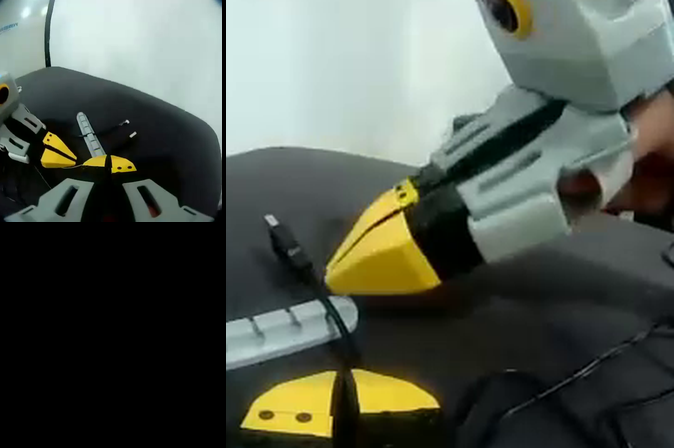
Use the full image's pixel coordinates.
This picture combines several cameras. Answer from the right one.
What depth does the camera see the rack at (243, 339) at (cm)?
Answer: 11.8
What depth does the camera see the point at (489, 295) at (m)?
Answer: 0.196
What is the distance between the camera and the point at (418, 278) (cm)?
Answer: 13.4
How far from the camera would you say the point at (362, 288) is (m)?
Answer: 0.140
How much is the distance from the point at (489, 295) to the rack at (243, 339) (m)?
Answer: 0.129
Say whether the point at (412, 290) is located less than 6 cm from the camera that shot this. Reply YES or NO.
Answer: NO
